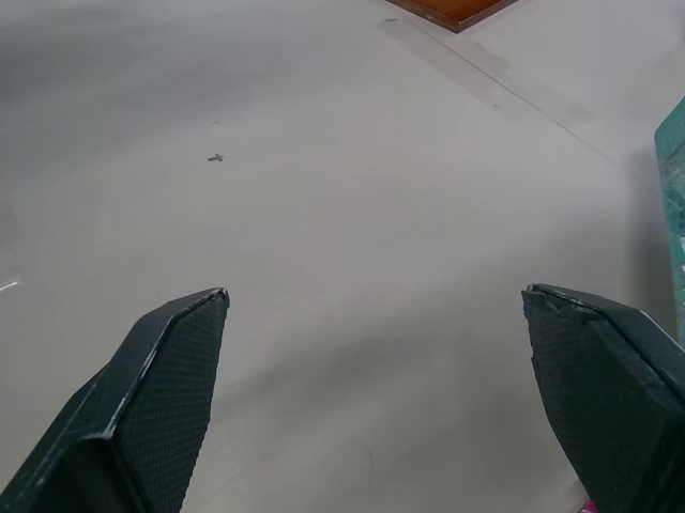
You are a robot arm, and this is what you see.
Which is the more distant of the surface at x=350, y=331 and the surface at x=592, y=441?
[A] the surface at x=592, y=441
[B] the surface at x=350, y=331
B
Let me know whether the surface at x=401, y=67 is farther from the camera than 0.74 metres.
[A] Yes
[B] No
B
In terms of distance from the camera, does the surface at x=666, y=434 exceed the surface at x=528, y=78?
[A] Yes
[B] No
B
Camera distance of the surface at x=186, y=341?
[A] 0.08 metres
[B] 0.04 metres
A
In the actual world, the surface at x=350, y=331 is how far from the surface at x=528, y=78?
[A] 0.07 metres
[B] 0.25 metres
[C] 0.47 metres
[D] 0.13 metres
B
